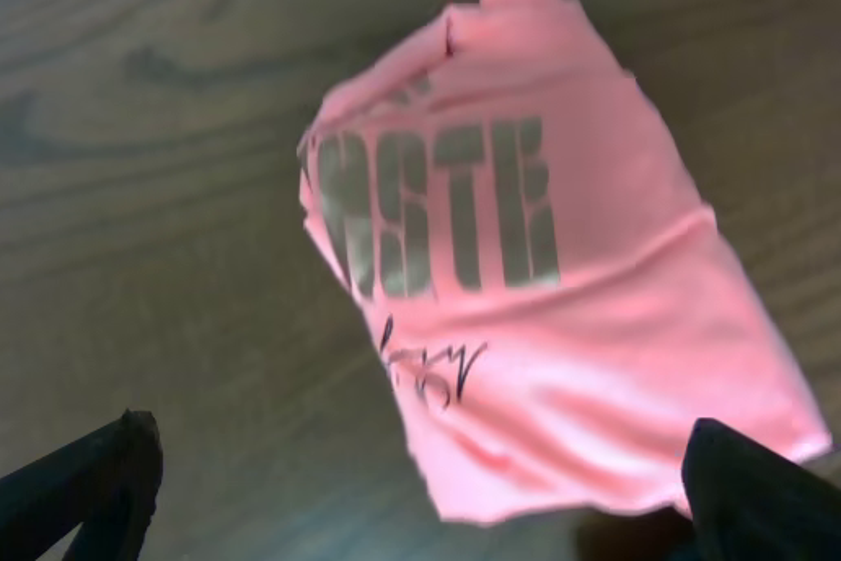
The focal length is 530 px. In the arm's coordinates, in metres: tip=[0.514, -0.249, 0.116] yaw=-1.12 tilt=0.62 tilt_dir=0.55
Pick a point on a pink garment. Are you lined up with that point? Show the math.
Pink garment: pixel (512, 227)
Going straight down, the gripper lands at: (440, 414)
Gap right in the image ~ 0.025 m
Gap up in the image ~ 0.066 m
Image right, in the arm's axes = (cos(yaw), sin(yaw)) = (cos(-1.12), sin(-1.12)) = (0.436, -0.900)
Image up, in the arm's axes = (-sin(yaw), cos(yaw)) = (0.900, 0.436)
Move = gap right * image right + gap up * image up = 0.025 * (0.436, -0.900) + 0.066 * (0.900, 0.436) = (0.070, 0.006) m
Goal = tip + move = (0.514, -0.249) + (0.070, 0.006) = (0.584, -0.243) m
Distance to move = sqrt(0.070**2 + 0.006**2) = 0.070 m
Lined up (within 0.02 m)? 0.070 >= 0.02, so no
